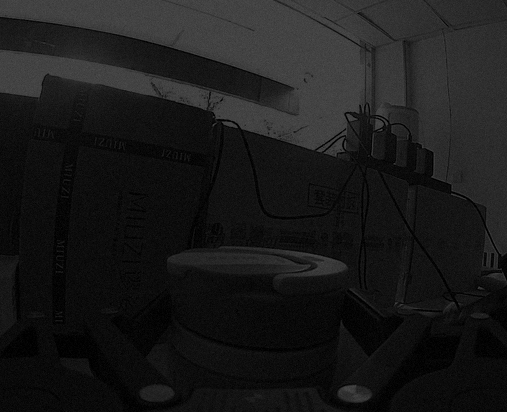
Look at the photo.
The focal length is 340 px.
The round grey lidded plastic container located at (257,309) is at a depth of 102mm.
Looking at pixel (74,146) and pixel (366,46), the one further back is pixel (366,46).
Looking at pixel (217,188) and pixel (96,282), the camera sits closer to pixel (96,282).
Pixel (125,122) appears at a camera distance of 321mm.
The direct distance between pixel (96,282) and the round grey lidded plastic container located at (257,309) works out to 277mm.
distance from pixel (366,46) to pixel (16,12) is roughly 3531mm
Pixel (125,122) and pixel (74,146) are 59mm apart.
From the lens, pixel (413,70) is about 2612mm away.
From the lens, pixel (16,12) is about 2328mm away.
